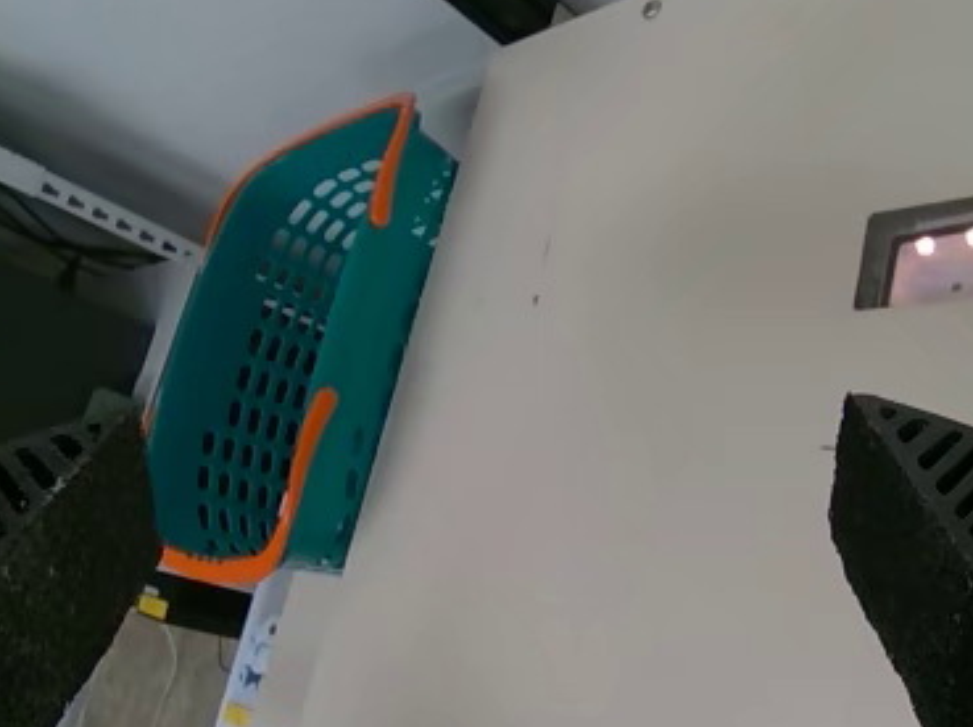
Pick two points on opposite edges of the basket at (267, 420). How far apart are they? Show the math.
Real size ≈ 39.7 cm
Opposite edges: (220, 583), (353, 114)
Apparent size = √((353 - 220)² + (583 - 114)²) = 487 px
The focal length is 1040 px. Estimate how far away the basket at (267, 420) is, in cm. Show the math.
Distance from the camera = focal length × real size / apparent size = 1040 × 39.7 / 487 = 84.8 cm
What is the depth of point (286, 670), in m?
0.890
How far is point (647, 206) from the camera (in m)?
0.618
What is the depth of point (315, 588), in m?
0.883
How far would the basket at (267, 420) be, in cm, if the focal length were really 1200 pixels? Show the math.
Distance from the camera = focal length × real size / apparent size = 1200 × 39.7 / 487 = 97.8 cm
